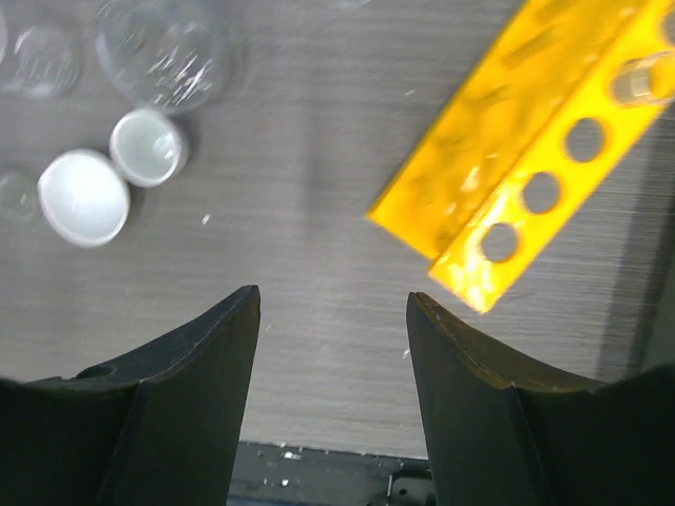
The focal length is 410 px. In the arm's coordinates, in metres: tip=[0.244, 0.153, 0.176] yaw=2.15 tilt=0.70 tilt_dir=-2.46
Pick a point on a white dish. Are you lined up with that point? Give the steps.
White dish: pixel (85, 200)
Spot straight below the gripper: (353, 237)
Gap right in the image ≈ -0.194 m
Gap up in the image ≈ 0.027 m
Image right, in the arm's axes = (cos(yaw), sin(yaw)) = (cos(2.15), sin(2.15)) = (-0.547, 0.837)
Image up, in the arm's axes = (-sin(yaw), cos(yaw)) = (-0.837, -0.547)
Move = gap right · image right + gap up · image up = -0.194 · (-0.547, 0.837) + 0.027 · (-0.837, -0.547) = (0.084, -0.177) m
Target = tip + move = (0.244, 0.153) + (0.084, -0.177) = (0.328, -0.024) m
Distance to move = √(0.084² + (-0.177)²) = 0.196 m
Lined up (within 0.02 m)? 0.196 ≥ 0.02, so no
